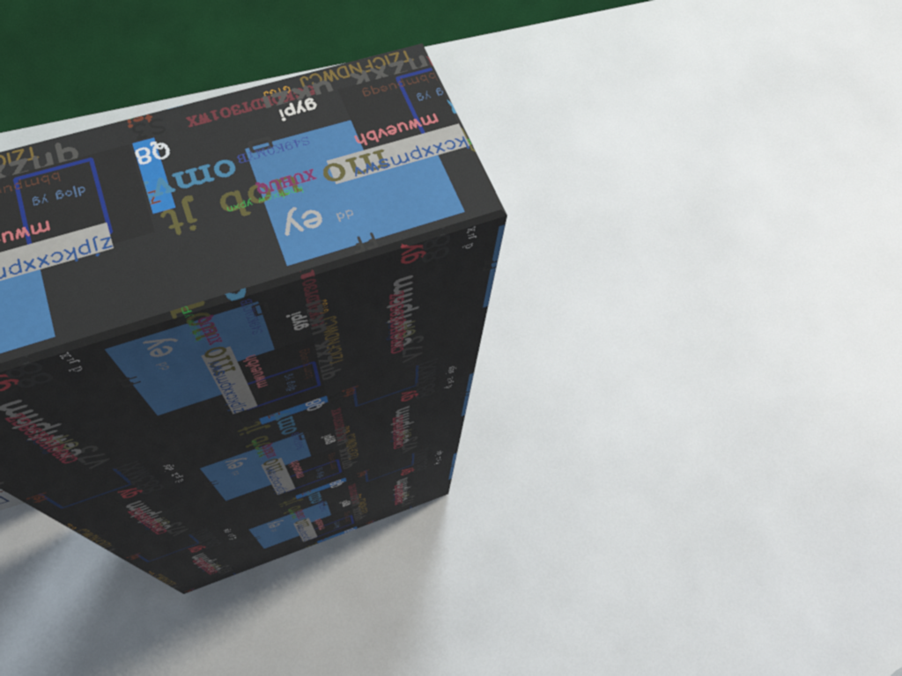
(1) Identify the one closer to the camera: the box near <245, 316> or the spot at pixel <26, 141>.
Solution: The box near <245, 316>
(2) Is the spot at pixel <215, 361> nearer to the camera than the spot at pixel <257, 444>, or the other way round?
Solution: The spot at pixel <215, 361>
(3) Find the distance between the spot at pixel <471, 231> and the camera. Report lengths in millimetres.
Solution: About 120 millimeters
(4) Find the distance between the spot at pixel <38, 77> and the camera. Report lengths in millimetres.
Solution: About 397 millimeters
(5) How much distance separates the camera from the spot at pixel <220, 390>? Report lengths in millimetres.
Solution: About 135 millimeters
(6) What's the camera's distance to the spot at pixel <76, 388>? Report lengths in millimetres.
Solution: About 116 millimeters
